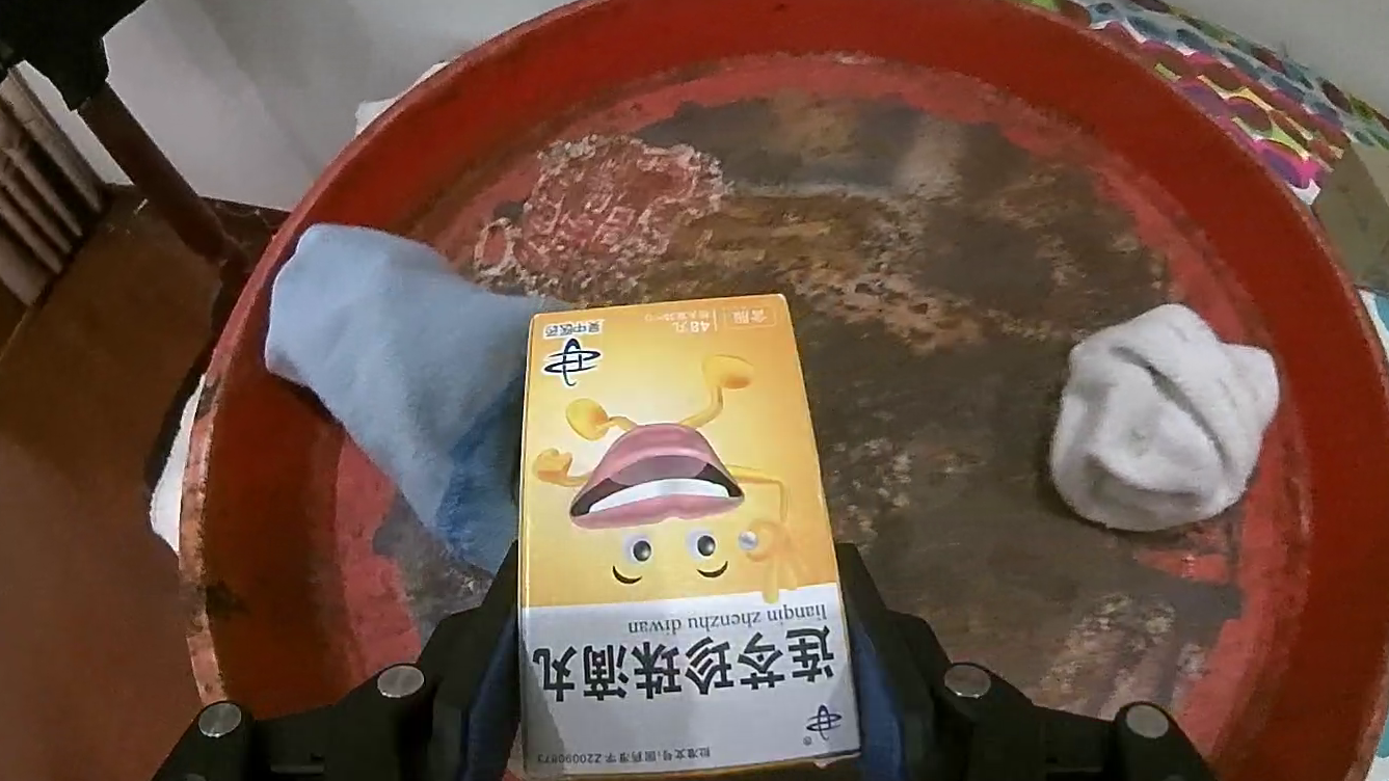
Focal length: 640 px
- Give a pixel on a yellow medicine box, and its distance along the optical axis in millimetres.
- <675, 520>, 102 millimetres
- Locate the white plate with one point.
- The camera can't see the white plate from here.
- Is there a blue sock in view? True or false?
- true
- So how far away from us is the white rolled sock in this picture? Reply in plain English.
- Roughly 109 millimetres from the viewpoint.
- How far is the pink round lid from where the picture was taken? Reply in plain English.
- The camera can't see the pink round lid from here.
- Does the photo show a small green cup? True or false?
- false
